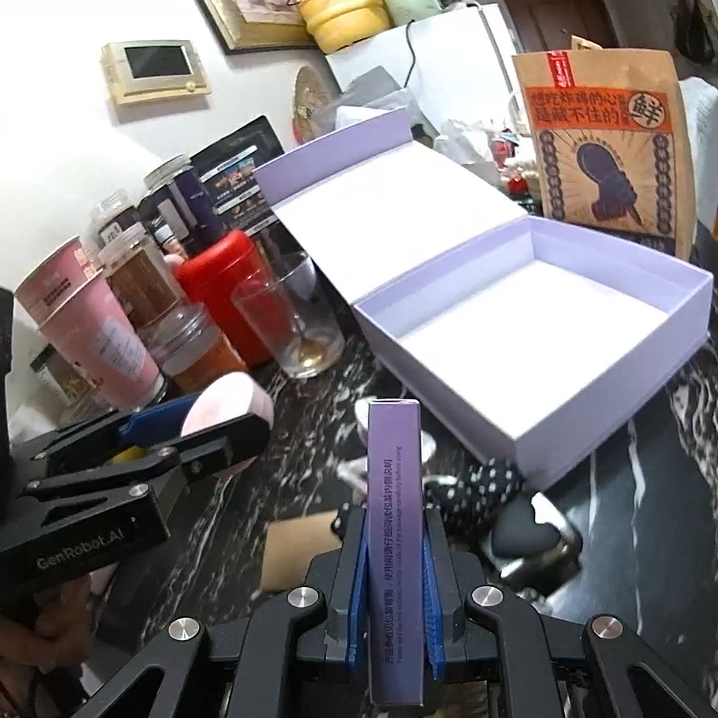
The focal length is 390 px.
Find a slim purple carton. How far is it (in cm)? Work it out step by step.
Position in the image: (393, 491)
Opposite edges: (369, 552), (421, 551)
Apparent size = √((421 − 369)² + (552 − 551)²) = 52 px
Actual size ≈ 1.3 cm
Depth = focal length × actual size ÷ apparent size = 390 × 1.3 ÷ 52 = 9.8 cm
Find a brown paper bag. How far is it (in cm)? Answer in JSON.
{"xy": [606, 113], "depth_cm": 22.7}
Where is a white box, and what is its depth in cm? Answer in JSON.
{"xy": [531, 332], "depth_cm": 31.8}
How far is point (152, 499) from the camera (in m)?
0.101
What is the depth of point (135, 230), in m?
0.303
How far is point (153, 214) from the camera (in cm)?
40.9
